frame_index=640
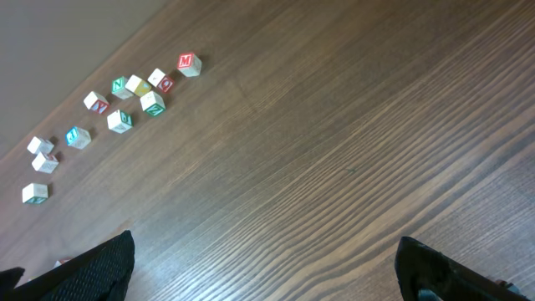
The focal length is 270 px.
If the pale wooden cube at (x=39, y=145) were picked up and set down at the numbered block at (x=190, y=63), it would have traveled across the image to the right.
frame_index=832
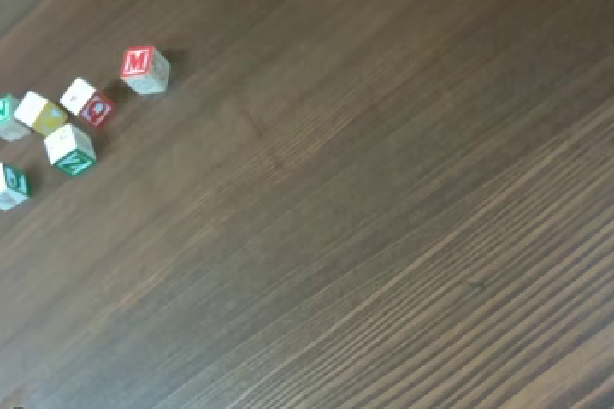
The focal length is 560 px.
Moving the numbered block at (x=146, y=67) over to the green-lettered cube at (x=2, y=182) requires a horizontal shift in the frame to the left.
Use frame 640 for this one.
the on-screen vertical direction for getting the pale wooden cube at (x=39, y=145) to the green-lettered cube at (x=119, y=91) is up
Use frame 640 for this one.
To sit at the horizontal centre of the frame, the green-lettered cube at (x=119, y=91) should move right.
